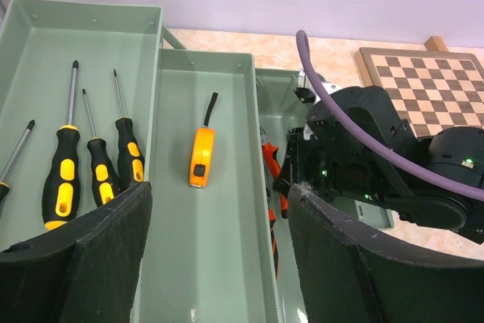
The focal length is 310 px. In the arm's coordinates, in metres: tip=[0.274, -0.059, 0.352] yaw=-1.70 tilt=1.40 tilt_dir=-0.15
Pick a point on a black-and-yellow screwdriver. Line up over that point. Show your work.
Black-and-yellow screwdriver: at (105, 180)
Where the gripper would land: (194, 268)
Offset right in the image ≈ -0.085 m
Offset up in the image ≈ 0.057 m
Image right, in the arm's axes = (cos(yaw), sin(yaw)) = (cos(-1.70), sin(-1.70)) = (-0.129, -0.992)
Image up, in the arm's axes = (-sin(yaw), cos(yaw)) = (0.992, -0.129)
Move = offset right × image right + offset up × image up = -0.085 × (-0.129, -0.992) + 0.057 × (0.992, -0.129) = (0.068, 0.077) m
Goal = tip + move = (0.274, -0.059) + (0.068, 0.077) = (0.342, 0.018) m
Distance to move = √(0.068² + 0.077²) = 0.103 m
Lined up before moving (within 0.02 m)? 0.103 ≥ 0.02, so no
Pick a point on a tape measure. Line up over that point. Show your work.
Tape measure: at (204, 137)
Where the gripper would land: (194, 268)
Offset right in the image ≈ 0.002 m
Offset up in the image ≈ 0.128 m
Image right, in the arm's axes = (cos(yaw), sin(yaw)) = (cos(-1.70), sin(-1.70)) = (-0.129, -0.992)
Image up, in the arm's axes = (-sin(yaw), cos(yaw)) = (0.992, -0.129)
Move = offset right × image right + offset up × image up = 0.002 × (-0.129, -0.992) + 0.128 × (0.992, -0.129) = (0.127, -0.018) m
Goal = tip + move = (0.274, -0.059) + (0.127, -0.018) = (0.401, -0.077) m
Distance to move = √(0.127² + (-0.018)²) = 0.128 m
Lined up before moving (within 0.02 m)? 0.128 ≥ 0.02, so no
